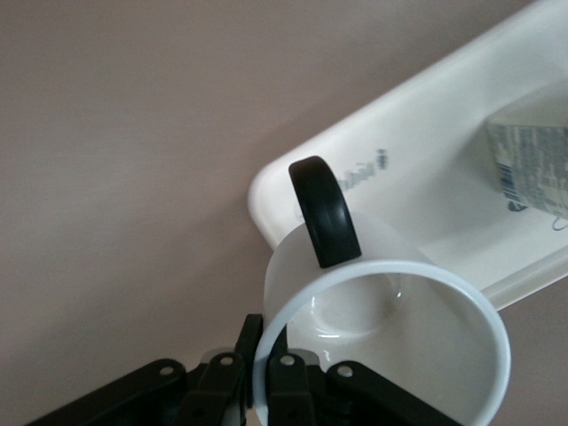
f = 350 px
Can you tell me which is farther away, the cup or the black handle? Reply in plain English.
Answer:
Looking at the cup and the black handle, the one further back is the cup.
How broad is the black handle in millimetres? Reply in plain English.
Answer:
A grasp on the black handle requires a jaw opening of about 15 mm.
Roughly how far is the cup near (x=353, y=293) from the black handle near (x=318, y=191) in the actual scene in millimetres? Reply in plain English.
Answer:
The segment joining the cup near (x=353, y=293) and the black handle near (x=318, y=191) has a length of 109 mm.
